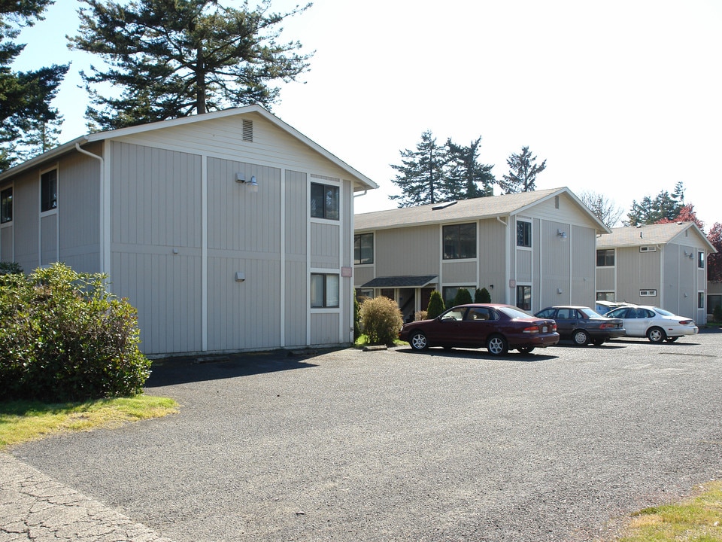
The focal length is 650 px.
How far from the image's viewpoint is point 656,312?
25618 mm

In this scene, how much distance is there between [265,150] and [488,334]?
834 centimetres

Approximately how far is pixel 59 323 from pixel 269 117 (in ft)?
32.8

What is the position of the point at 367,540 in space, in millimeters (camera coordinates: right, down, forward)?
(44, 1937, 4677)

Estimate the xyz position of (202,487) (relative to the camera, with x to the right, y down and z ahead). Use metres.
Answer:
(-1.46, 1.99, 5.93)

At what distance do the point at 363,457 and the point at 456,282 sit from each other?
904 inches

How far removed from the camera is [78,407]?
31.1ft

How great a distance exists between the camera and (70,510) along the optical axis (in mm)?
5230

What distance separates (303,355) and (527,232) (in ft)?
49.6

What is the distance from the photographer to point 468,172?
2310 inches

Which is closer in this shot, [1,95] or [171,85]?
[1,95]

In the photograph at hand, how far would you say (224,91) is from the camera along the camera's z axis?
99.3ft

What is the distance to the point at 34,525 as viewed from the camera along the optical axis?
4.89 metres

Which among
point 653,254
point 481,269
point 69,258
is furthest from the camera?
point 653,254

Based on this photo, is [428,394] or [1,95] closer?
[428,394]

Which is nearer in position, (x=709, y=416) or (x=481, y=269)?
(x=709, y=416)

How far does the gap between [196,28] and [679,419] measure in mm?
24903

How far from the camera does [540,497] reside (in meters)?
5.65

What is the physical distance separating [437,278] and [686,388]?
1818cm

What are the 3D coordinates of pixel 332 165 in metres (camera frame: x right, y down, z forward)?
(-0.90, -3.33, 20.50)

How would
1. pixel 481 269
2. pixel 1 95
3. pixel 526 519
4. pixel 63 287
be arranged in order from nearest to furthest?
pixel 526 519 → pixel 63 287 → pixel 1 95 → pixel 481 269

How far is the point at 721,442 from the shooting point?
7.82m

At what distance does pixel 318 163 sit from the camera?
20.1 m
